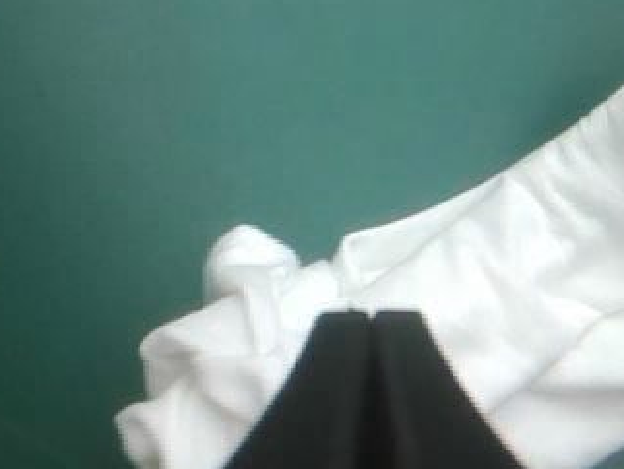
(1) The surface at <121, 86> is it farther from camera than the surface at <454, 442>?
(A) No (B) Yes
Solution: (B)
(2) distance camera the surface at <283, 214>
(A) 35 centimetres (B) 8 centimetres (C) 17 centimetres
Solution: (A)
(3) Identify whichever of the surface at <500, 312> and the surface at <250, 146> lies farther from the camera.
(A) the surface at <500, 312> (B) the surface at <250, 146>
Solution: (B)
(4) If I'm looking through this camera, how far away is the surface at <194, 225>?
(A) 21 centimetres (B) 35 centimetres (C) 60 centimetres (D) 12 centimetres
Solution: (B)
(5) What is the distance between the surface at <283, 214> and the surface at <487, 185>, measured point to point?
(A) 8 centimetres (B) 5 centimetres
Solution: (A)
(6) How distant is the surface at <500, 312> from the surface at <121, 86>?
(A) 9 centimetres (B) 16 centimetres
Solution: (B)
